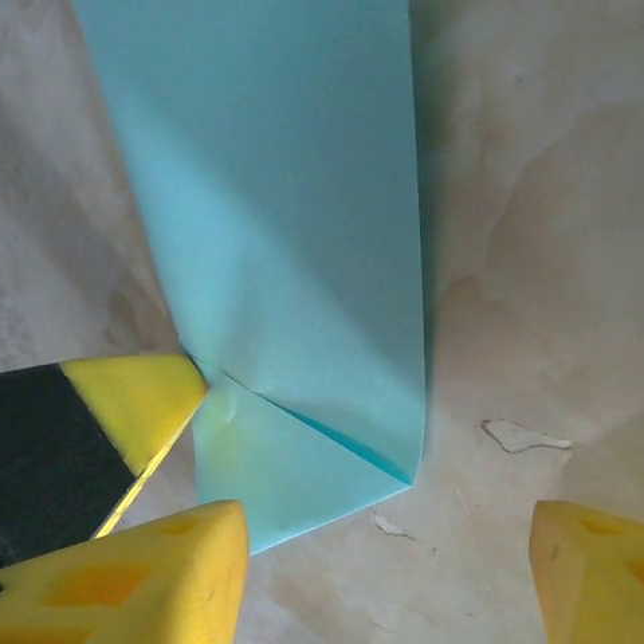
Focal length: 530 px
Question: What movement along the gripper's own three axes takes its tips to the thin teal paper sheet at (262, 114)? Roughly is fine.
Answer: left: 3 centimeters, then up: 6 centimeters, then forward: 5 centimeters

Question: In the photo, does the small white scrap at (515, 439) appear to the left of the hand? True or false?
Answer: false

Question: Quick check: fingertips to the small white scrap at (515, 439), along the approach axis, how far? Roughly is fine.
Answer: 1 centimeter

